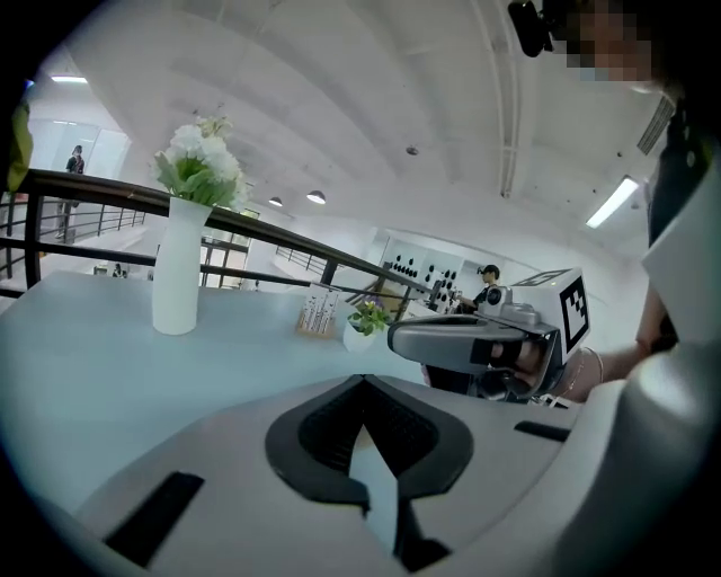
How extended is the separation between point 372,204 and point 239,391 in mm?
4825

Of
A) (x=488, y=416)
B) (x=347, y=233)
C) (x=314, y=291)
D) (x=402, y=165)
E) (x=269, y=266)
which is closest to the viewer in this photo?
(x=488, y=416)

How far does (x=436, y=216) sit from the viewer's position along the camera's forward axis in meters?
3.382

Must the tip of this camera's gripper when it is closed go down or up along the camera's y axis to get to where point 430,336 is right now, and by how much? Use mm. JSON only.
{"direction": "up", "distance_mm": 22}

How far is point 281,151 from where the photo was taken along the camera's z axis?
3164 millimetres

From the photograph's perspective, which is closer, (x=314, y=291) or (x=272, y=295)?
(x=314, y=291)

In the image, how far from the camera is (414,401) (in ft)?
0.228

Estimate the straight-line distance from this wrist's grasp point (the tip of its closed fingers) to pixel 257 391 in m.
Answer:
0.218

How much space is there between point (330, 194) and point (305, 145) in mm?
1947

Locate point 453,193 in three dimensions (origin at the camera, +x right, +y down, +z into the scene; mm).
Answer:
(2035, -2126, 3141)

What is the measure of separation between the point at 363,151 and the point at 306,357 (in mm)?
4250

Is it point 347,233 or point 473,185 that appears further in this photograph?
point 347,233

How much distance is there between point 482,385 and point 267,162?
5.509 metres

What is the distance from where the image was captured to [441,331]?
0.351 feet

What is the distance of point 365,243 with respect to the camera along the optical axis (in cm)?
466.4

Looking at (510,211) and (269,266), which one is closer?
(510,211)

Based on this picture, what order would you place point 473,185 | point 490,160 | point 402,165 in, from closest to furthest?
point 490,160 < point 473,185 < point 402,165

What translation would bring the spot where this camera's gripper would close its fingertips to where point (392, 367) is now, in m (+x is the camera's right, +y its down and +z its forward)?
(0.081, 0.162, 0.329)

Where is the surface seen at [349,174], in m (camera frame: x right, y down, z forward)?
(-0.281, -3.096, 3.991)

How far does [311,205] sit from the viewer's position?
5.190 metres

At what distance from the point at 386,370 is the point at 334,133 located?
4.142m

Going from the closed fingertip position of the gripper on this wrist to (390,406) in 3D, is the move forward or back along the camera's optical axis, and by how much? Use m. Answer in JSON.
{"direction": "back", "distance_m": 0.034}

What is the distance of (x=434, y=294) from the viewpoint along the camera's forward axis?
10.288 ft

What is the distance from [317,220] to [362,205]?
1.772m

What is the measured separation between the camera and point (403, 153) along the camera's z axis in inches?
113.63

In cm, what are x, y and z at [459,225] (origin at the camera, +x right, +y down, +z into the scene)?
(205.0, -133.8, 310.9)

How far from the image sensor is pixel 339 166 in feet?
12.231
